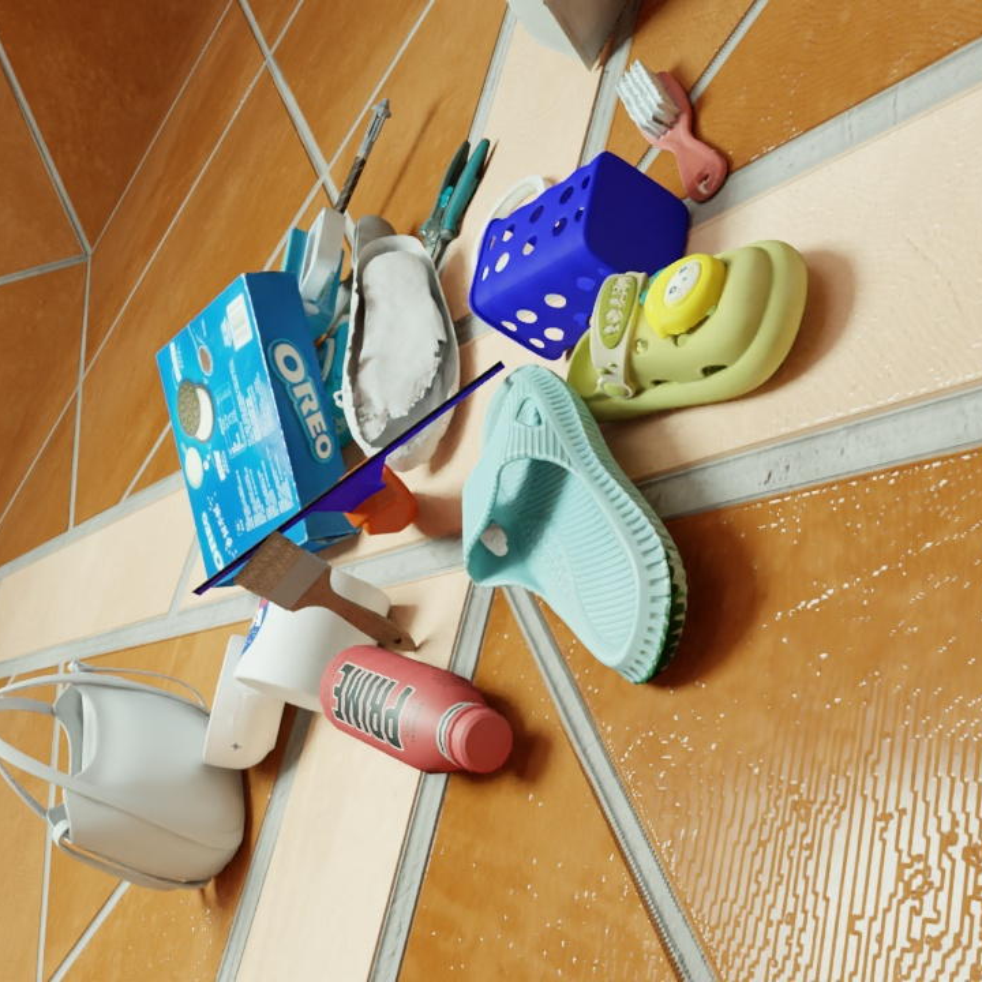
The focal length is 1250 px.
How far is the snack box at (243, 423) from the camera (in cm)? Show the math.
Opposite edges: (247, 273), (311, 551)
Real span across the view ≈ 25.4 cm
Span in pixels = sqrt((311 - 247)^2 + (551 - 273)^2) = 285 px
Depth = focal length * real span / span in pixels = 1250 * 25.4 / 285 = 111.4 cm
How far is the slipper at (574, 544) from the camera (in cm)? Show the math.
Opposite edges: (487, 404), (659, 671)
Real span across the view ≈ 18.3 cm
Span in pixels = sqrt((659 - 487)^2 + (671 - 404)^2) = 318 px
Depth = focal length * real span / span in pixels = 1250 * 18.3 / 318 = 71.9 cm
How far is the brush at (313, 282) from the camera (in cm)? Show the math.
Opposite edges: (328, 207), (313, 340)
Real span across the view ≈ 12.1 cm
Span in pixels = sqrt((328 - 313)^2 + (340 - 207)^2) = 134 px
Depth = focal length * real span / span in pixels = 1250 * 12.1 / 134 = 112.9 cm
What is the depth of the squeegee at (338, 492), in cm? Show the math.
Opposite edges: (194, 595), (504, 366)
Real span across the view ≈ 27.3 cm
Span in pixels = sqrt((504 - 194)^2 + (595 - 366)^2) = 385 px
Depth = focal length * real span / span in pixels = 1250 * 27.3 / 385 = 88.6 cm
